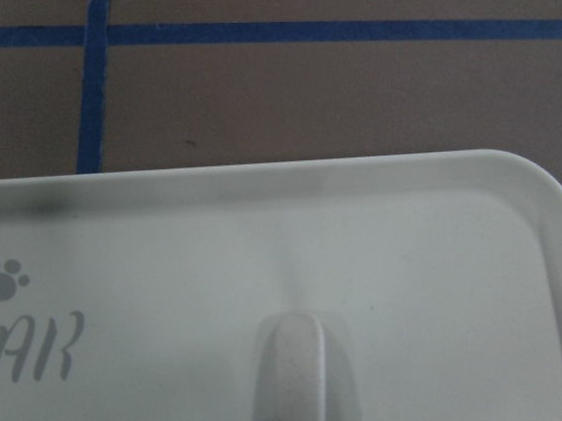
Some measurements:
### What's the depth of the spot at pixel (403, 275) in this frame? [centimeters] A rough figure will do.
18 cm

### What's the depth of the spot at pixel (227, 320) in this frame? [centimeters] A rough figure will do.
17 cm

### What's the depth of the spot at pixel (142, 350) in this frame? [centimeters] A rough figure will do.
16 cm

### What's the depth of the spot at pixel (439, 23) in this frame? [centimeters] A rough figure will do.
21 cm

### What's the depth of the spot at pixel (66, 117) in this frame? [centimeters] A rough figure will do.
19 cm

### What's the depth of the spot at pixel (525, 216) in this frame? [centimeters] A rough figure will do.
18 cm

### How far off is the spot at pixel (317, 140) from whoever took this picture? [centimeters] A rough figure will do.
19 cm

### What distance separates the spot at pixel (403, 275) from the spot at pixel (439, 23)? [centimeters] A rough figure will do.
11 cm

